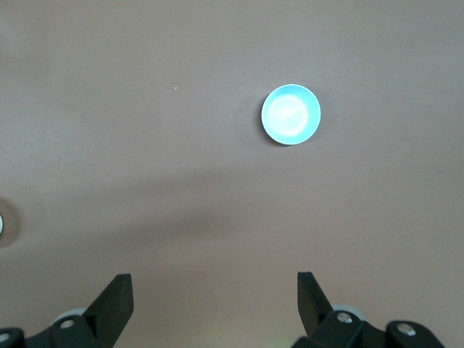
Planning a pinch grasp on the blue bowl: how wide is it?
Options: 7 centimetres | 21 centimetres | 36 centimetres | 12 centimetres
12 centimetres
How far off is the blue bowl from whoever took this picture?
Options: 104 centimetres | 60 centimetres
60 centimetres
